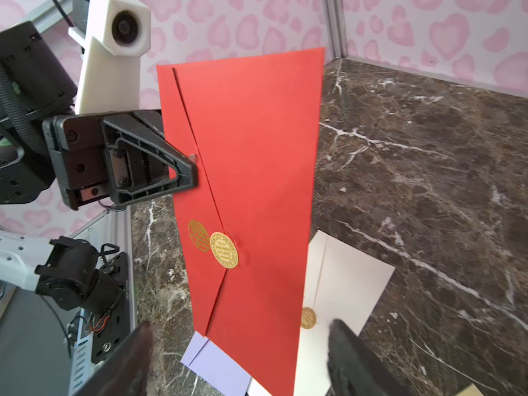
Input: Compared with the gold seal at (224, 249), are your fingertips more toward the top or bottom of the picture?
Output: bottom
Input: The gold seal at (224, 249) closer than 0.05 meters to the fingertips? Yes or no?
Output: no
